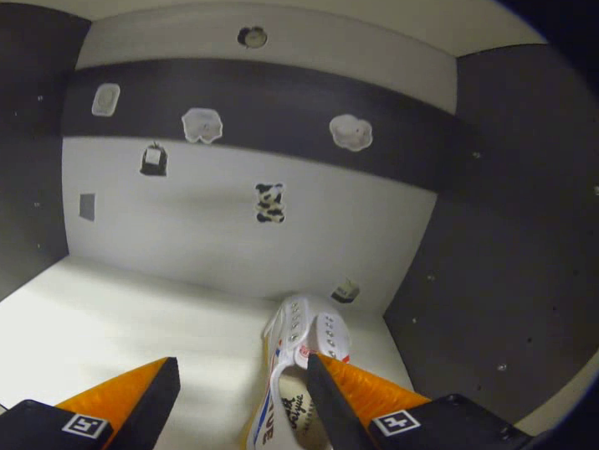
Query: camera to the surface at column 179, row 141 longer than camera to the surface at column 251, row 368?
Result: yes
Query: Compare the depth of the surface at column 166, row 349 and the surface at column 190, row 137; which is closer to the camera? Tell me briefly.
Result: The surface at column 166, row 349.
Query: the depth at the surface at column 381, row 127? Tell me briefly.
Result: About 0.29 m.
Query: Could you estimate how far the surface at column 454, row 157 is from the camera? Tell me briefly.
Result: It's 0.28 m away.
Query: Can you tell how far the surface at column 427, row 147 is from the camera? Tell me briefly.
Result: About 0.30 m from the camera.
